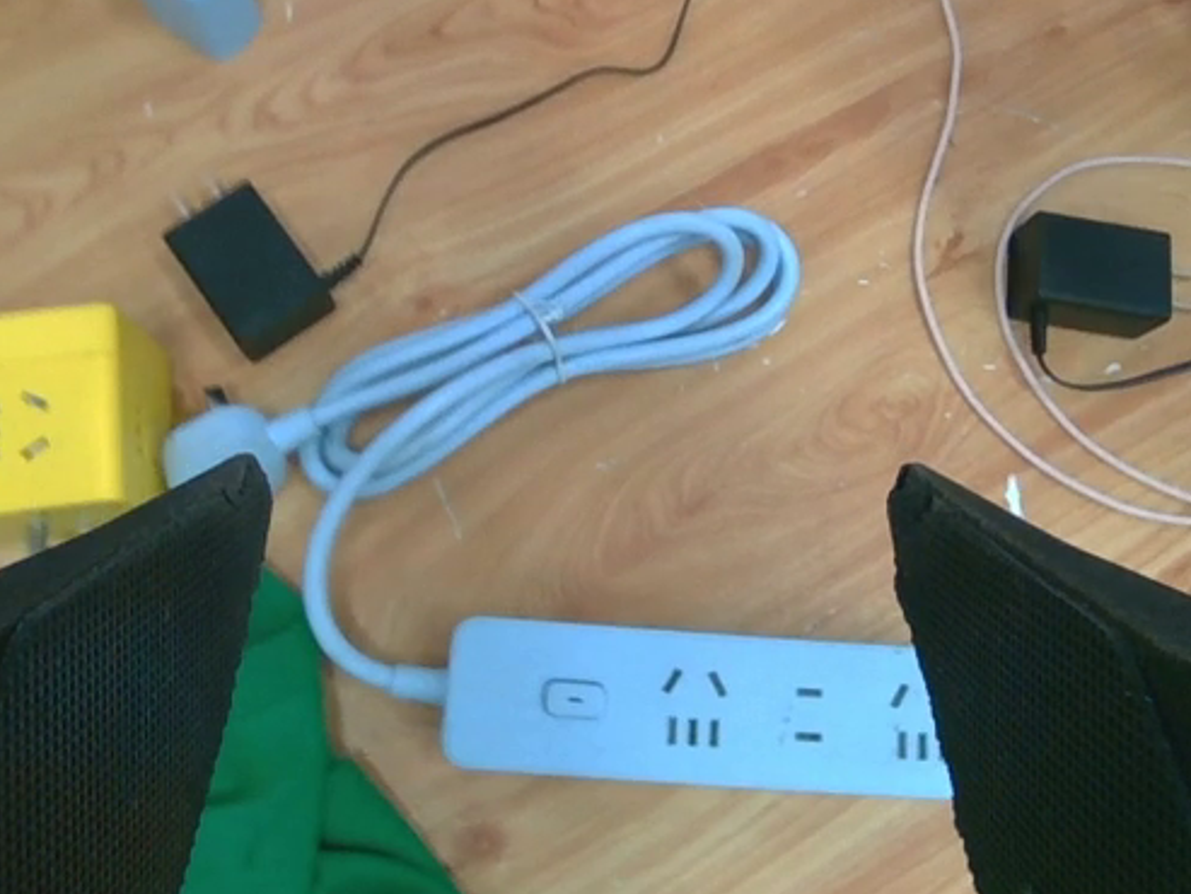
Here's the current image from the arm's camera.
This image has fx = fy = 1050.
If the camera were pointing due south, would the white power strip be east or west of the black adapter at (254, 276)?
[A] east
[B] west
B
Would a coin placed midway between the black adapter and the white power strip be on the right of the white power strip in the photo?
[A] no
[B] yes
A
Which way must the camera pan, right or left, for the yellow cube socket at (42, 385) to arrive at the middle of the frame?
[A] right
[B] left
B
